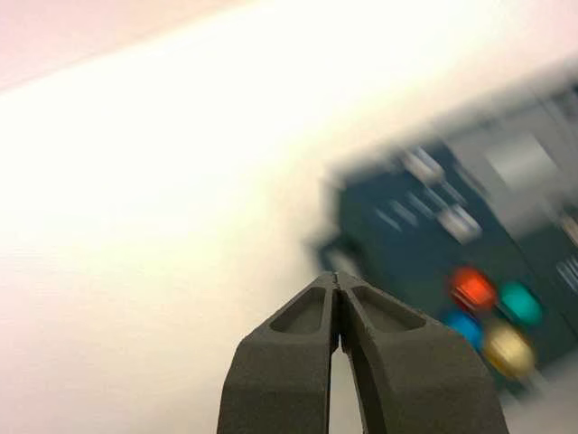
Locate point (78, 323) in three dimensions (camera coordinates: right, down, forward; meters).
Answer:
(-0.175, 0.089, 0.334)

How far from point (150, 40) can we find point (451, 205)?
0.39 m

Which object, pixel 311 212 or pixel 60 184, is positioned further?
pixel 60 184

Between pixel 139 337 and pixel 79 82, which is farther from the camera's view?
pixel 79 82

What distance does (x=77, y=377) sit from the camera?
31.4cm

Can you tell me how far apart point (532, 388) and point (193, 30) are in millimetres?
488

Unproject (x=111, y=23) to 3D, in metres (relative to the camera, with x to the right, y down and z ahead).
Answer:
(-0.207, -0.227, 0.466)

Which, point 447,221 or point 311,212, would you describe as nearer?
point 447,221

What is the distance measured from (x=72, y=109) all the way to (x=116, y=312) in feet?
0.77

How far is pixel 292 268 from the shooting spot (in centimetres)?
33.6

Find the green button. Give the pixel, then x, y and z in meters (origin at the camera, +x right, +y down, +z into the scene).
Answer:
(519,303), at (0.166, 0.062, 0.270)

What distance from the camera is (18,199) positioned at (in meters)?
0.39

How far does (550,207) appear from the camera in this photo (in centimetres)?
30.2

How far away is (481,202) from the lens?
30.9 cm

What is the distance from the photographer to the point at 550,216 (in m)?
0.30

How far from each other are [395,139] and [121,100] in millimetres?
296

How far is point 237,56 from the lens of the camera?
1.488 feet

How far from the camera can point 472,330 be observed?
26.9cm
